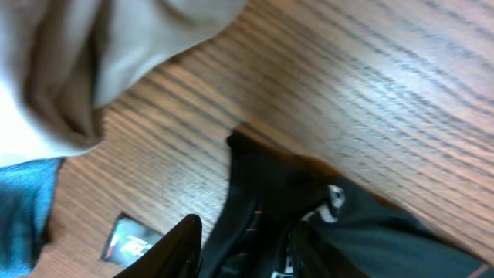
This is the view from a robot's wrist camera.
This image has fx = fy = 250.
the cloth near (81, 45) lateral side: Left.
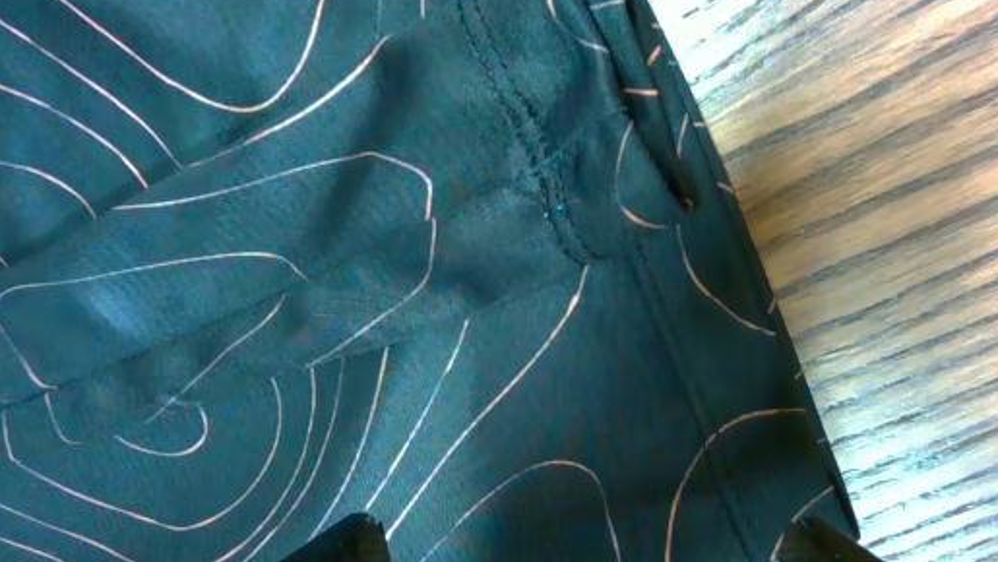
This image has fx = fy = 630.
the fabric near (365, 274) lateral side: Left.
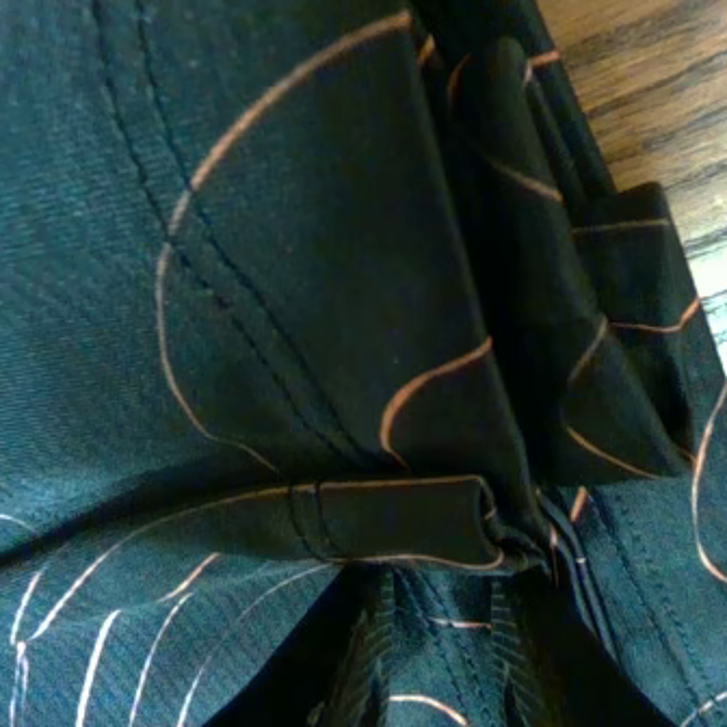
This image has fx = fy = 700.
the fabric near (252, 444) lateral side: Left.
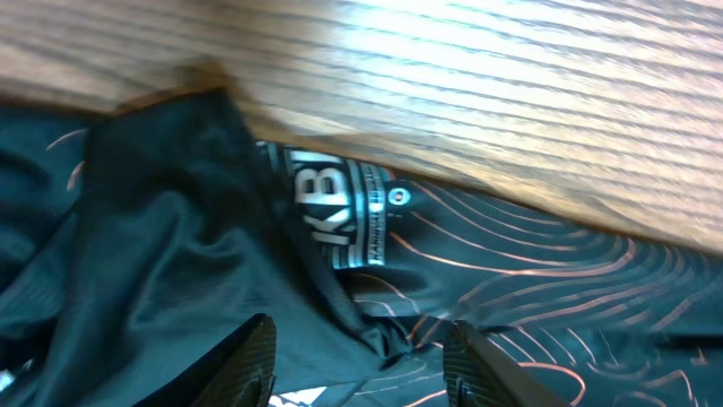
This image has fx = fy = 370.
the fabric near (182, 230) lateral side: Left.
